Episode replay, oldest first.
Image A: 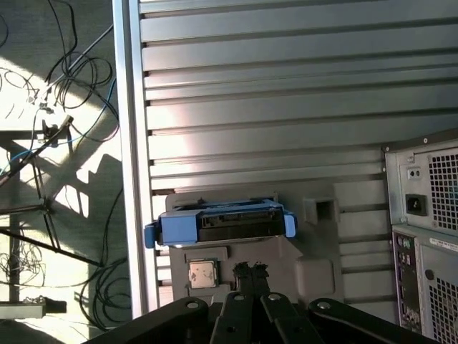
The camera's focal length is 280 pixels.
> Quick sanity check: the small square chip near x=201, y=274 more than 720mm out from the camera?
no
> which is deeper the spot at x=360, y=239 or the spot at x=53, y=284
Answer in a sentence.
The spot at x=53, y=284 is farther.
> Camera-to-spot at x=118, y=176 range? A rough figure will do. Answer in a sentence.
It's about 1193mm away.
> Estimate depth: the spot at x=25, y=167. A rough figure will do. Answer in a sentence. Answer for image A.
I'd estimate 1196mm.
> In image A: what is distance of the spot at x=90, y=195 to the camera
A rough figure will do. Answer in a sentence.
That's 1194mm.
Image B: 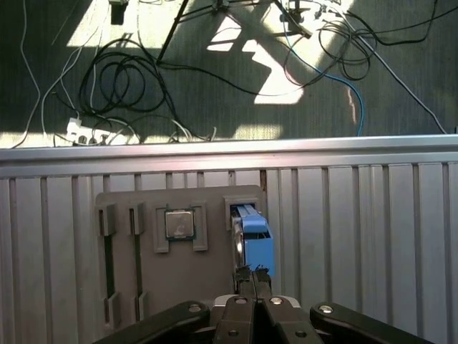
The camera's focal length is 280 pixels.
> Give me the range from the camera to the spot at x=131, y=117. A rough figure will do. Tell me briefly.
1169mm, roughly.
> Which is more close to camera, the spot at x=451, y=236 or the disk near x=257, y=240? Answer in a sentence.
The disk near x=257, y=240 is nearer the lens.
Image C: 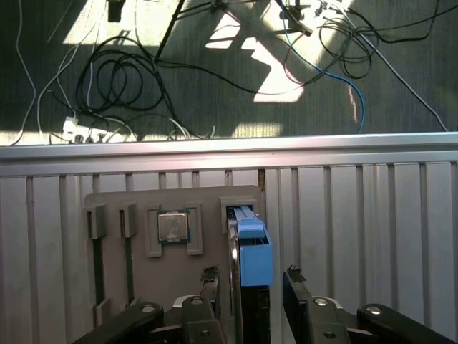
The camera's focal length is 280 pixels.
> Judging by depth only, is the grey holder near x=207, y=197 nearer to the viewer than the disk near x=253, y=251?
no
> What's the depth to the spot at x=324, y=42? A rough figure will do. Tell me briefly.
About 1154mm.
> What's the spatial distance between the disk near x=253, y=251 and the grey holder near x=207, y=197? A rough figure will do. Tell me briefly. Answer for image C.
158mm or so.
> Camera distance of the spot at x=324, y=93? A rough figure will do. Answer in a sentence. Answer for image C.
I'd say 1153mm.
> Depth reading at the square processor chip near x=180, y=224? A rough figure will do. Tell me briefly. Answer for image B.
Looks like 338mm.
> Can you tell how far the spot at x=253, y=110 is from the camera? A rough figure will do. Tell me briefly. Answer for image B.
Looks like 1172mm.
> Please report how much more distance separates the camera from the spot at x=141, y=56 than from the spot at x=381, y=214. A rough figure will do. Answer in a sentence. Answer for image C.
That's about 809mm.
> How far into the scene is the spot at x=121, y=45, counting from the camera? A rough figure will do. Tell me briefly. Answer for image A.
374mm.
